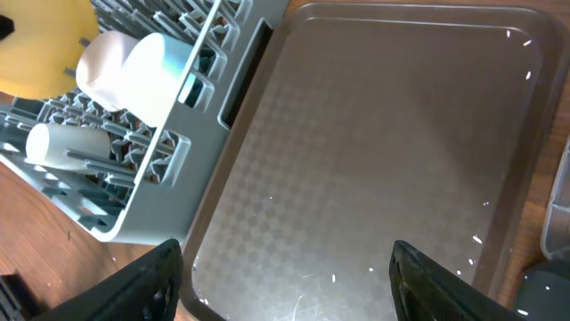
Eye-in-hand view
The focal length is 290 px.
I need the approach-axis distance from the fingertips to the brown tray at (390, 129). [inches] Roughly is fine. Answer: 8
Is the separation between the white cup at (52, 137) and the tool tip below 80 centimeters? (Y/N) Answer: Y
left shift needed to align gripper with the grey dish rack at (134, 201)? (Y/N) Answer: Y
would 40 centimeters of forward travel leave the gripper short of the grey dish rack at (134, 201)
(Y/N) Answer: N
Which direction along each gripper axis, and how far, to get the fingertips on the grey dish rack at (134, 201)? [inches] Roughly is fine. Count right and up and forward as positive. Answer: -6, -4, 7
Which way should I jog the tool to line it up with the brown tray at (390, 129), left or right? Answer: right
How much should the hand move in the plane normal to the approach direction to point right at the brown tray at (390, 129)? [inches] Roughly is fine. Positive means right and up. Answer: 4, -1
